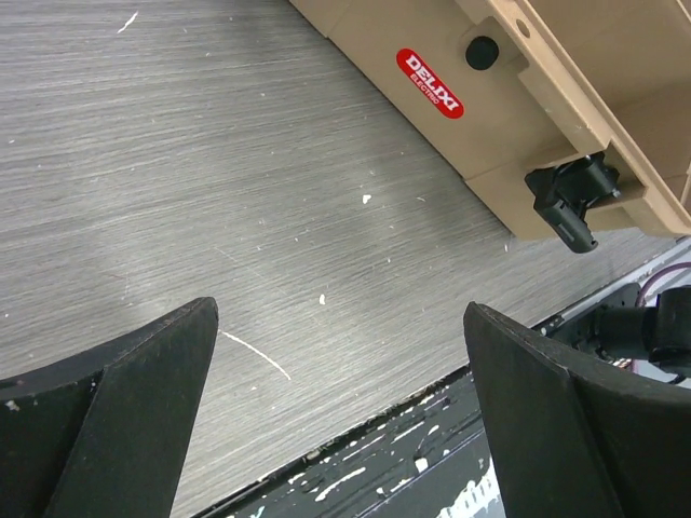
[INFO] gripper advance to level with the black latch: 7.0 inches
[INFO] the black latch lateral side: right
